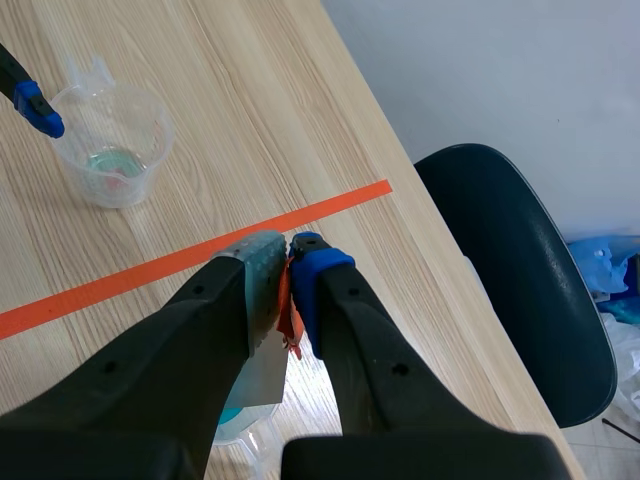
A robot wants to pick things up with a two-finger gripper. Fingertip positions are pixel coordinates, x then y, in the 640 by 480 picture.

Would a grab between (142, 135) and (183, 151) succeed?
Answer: Yes

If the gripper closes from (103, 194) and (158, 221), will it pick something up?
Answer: No

